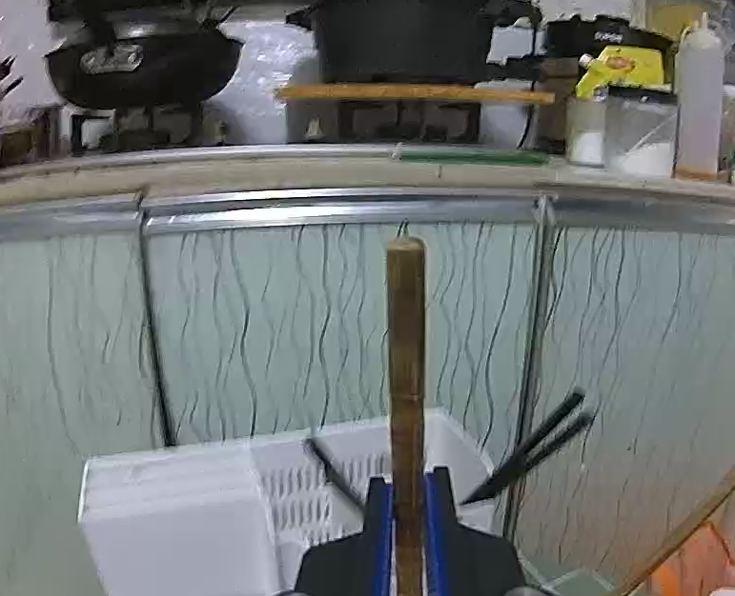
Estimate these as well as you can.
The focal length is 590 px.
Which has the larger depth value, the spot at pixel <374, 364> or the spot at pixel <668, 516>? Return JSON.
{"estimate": "spot at pixel <668, 516>"}

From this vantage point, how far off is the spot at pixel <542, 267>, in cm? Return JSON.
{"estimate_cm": 65.5}

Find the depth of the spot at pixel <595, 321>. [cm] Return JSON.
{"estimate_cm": 68.5}

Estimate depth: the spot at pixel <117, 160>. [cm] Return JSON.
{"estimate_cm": 66.5}

